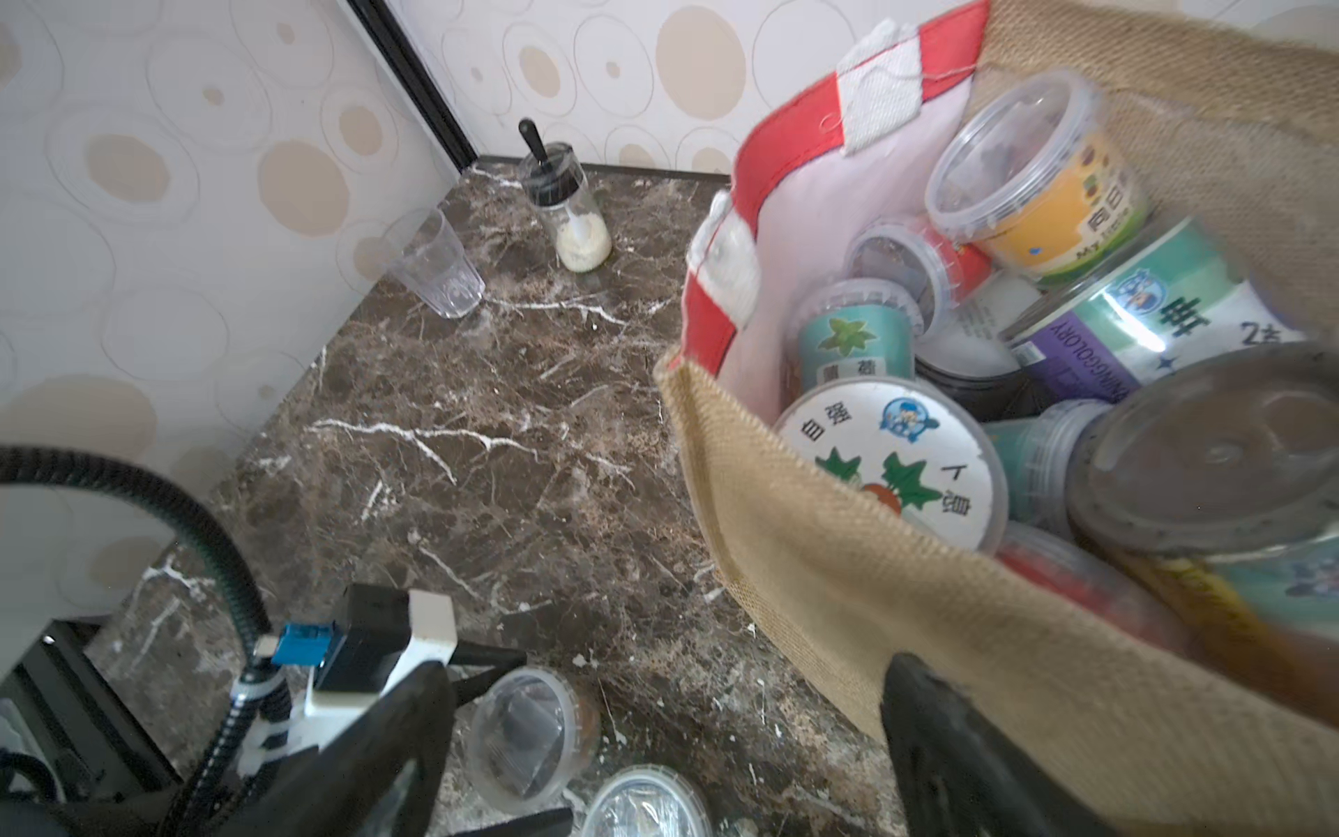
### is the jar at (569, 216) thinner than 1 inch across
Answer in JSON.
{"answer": false}

